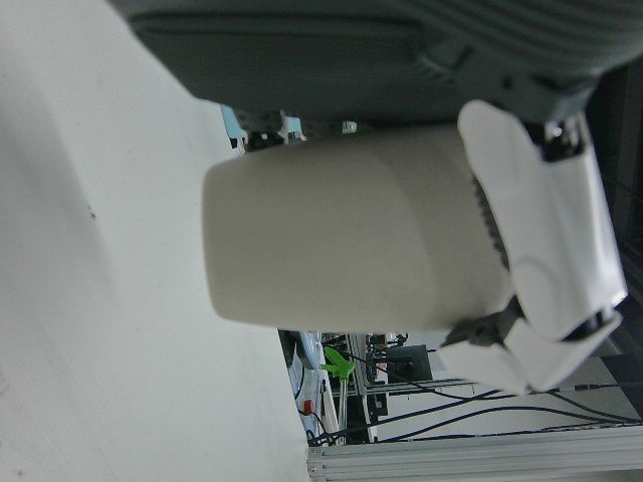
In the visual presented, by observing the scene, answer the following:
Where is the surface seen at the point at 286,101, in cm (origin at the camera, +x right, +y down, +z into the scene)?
(-0.8, -3.0, 10.3)

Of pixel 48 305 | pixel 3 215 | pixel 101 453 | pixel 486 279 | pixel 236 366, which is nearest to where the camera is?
pixel 486 279

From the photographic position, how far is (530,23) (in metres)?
0.06

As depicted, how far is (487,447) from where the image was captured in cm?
73.7

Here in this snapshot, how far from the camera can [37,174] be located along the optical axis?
0.25 meters

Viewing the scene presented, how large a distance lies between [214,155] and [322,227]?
0.43m

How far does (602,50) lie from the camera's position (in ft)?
0.21

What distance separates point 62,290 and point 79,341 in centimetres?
3.2

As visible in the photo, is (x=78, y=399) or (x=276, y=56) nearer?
(x=276, y=56)

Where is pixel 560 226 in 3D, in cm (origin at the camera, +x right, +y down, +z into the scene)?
(4.1, -0.2, 8.0)

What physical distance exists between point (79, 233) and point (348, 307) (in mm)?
223

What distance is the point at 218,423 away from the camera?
447mm

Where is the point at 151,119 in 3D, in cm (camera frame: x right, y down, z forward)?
(-14.4, -10.0, 38.8)

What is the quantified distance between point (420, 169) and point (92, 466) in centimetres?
26.4

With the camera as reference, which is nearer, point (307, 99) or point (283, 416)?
point (307, 99)

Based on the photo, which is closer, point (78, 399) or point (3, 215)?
point (3, 215)

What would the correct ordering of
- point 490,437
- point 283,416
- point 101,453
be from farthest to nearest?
point 490,437 > point 283,416 > point 101,453

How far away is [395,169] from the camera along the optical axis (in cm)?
11.8

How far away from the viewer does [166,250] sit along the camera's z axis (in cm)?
38.6

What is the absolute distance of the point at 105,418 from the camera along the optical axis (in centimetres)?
28.3

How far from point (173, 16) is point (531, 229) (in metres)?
0.08

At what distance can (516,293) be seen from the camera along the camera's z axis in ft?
0.32

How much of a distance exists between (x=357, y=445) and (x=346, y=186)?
2.489ft
